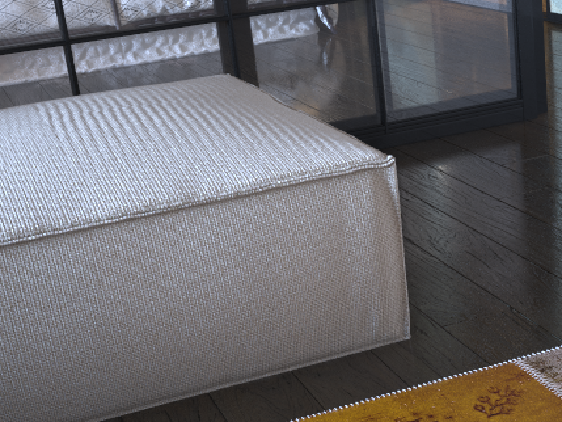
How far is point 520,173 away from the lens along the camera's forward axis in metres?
3.00

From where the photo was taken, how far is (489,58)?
346cm

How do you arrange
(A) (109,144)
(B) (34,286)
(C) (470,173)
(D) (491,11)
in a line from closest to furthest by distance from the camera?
1. (B) (34,286)
2. (A) (109,144)
3. (C) (470,173)
4. (D) (491,11)

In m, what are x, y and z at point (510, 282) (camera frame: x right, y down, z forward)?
(0.46, 0.14, 2.29)

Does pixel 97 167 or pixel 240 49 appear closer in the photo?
pixel 97 167

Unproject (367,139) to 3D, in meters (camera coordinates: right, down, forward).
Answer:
(0.25, -0.21, 3.39)

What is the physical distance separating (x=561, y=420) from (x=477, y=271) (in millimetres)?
688

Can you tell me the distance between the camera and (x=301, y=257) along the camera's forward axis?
1.95m

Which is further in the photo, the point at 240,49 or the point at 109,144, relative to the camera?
the point at 240,49

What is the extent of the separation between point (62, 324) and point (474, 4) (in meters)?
1.96

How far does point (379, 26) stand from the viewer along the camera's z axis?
3.33 m

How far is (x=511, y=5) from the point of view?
3.44 m

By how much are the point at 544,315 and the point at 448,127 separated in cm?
142

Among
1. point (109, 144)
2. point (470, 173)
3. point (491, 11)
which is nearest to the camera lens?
point (109, 144)

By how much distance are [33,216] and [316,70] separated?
1574 mm

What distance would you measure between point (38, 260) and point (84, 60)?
1.36m

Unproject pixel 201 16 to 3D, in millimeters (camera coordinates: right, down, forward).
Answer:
(-208, -514, 3171)

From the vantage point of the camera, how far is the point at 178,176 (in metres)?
1.96

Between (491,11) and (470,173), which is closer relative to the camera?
(470,173)

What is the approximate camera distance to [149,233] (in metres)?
1.88

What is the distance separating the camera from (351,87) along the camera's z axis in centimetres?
335

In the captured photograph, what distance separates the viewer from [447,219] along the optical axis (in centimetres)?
272

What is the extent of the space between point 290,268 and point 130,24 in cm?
137
